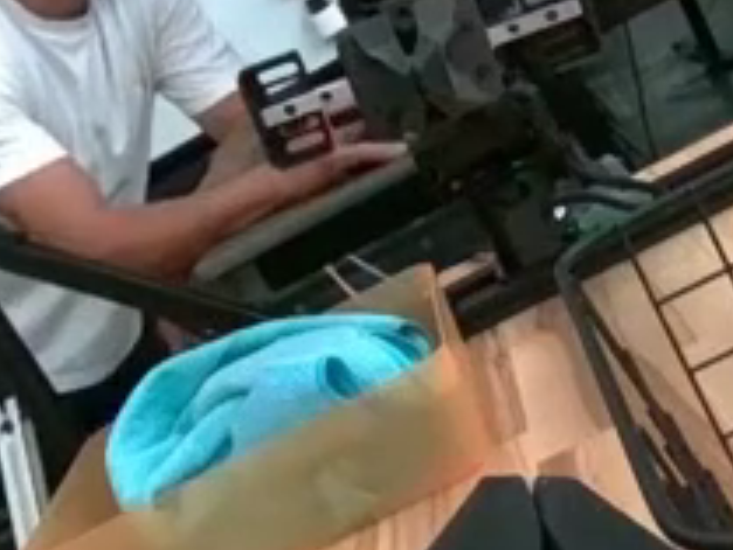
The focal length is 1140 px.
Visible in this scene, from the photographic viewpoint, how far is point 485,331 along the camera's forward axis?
779 mm

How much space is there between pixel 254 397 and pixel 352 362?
0.190 feet

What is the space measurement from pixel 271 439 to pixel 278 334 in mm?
113

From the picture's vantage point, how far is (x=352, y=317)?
662mm

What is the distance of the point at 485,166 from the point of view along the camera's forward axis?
0.744 metres

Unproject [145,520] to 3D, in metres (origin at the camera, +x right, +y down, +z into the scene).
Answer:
(-0.113, 0.127, 0.589)

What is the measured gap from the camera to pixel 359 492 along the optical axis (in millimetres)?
585

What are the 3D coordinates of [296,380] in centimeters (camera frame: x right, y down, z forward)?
(-3.7, 5.7, 61.4)

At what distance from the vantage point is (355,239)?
1194mm

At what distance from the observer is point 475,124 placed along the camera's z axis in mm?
719

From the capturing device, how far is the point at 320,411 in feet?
1.870

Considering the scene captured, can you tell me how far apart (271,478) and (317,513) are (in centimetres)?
3.1

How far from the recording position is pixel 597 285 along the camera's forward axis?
28.85 inches

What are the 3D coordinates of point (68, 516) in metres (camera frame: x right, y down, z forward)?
(-0.170, 0.139, 0.656)

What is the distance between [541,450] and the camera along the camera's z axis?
57.2 centimetres
